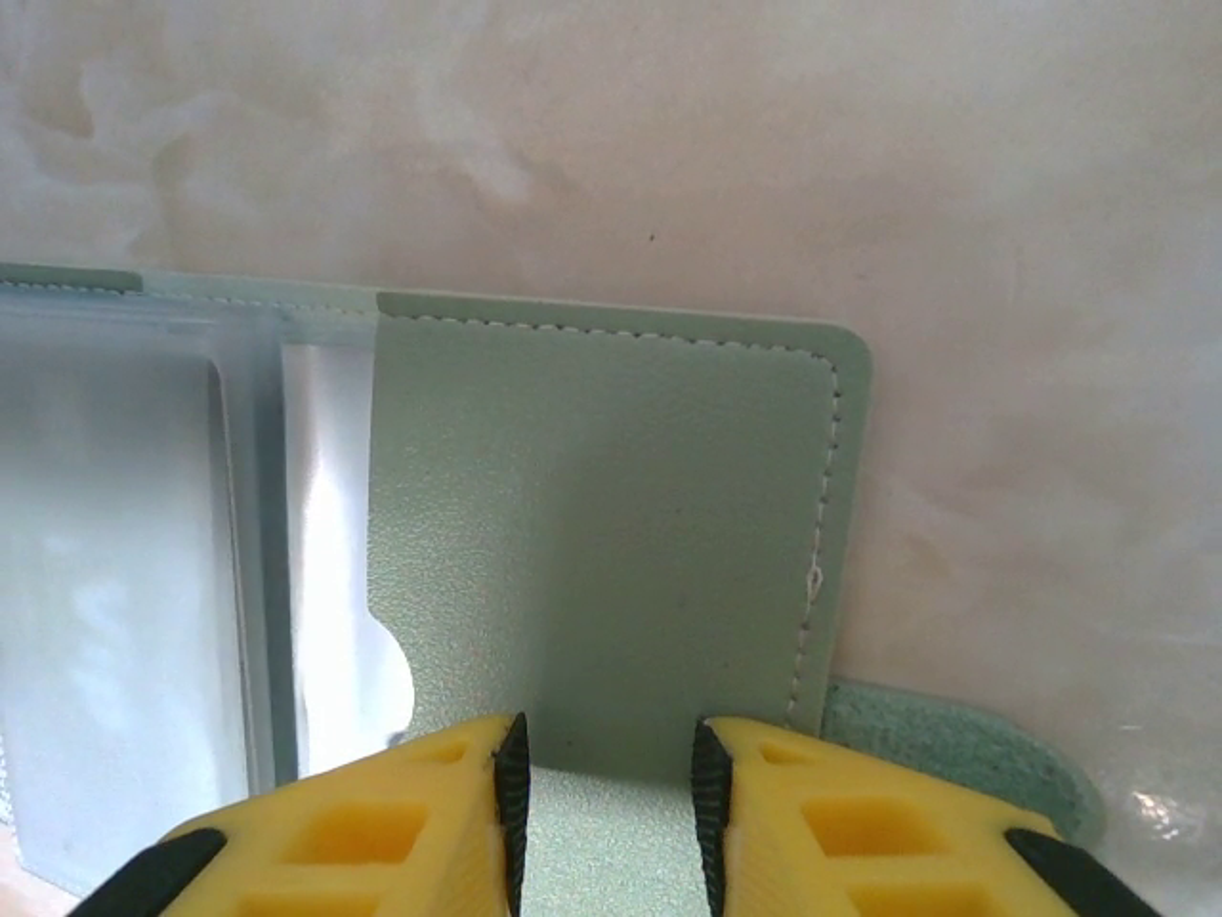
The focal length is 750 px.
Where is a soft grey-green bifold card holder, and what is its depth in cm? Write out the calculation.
Pixel: (613, 491)
Edges: (371, 595), (833, 630)
Span in pixels = sqrt((833 - 371)^2 + (630 - 595)^2) = 463 px
True span: about 5.9 cm
Depth = focal length * true span / span in pixels = 750 * 5.9 / 463 = 9.6 cm
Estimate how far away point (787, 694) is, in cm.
8.8
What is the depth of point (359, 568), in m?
0.102
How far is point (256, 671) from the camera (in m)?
0.109
